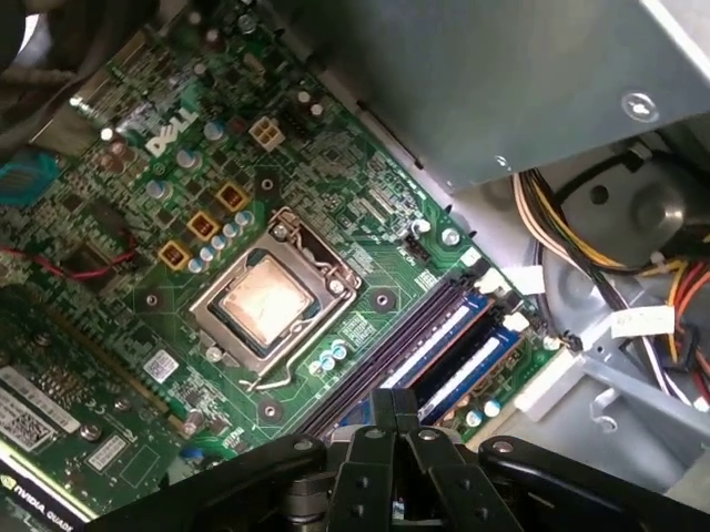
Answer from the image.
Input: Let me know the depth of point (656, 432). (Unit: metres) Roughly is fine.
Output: 0.24 metres
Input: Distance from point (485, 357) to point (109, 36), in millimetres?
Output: 181 millimetres
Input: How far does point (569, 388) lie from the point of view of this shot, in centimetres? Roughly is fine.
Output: 22 centimetres
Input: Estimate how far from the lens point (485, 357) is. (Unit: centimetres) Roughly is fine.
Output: 19 centimetres
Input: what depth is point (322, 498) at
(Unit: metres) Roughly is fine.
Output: 0.10 metres
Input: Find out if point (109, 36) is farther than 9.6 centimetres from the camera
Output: yes
